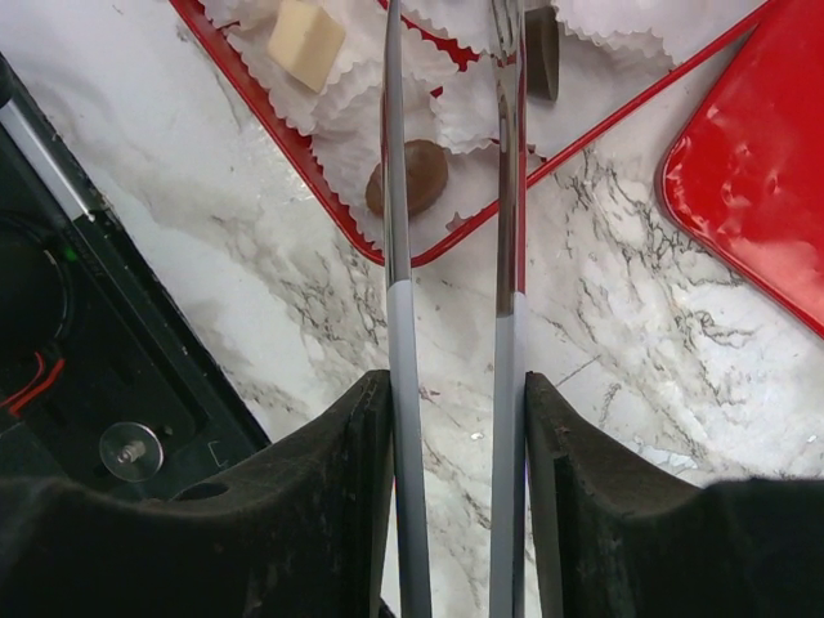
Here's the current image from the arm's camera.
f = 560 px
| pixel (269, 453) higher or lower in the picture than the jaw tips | lower |
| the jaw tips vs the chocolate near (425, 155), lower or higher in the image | lower |
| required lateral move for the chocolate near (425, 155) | left |
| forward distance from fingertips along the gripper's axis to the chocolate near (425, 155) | 10.7 cm |
